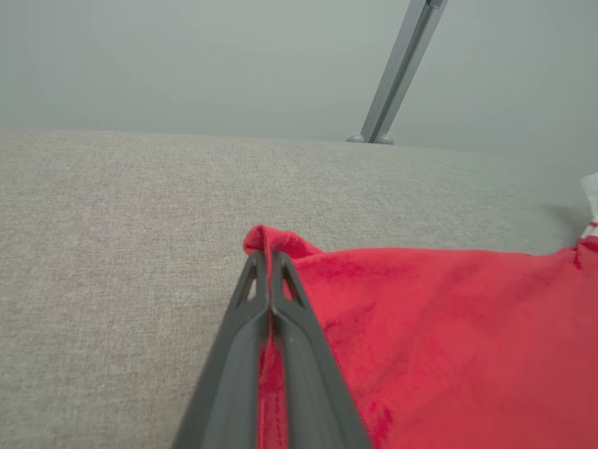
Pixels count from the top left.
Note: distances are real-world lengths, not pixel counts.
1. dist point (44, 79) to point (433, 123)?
73.3 cm
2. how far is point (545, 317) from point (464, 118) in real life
64.0 cm
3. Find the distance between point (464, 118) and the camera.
69.8 cm
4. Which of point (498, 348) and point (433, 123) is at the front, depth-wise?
Point (498, 348)
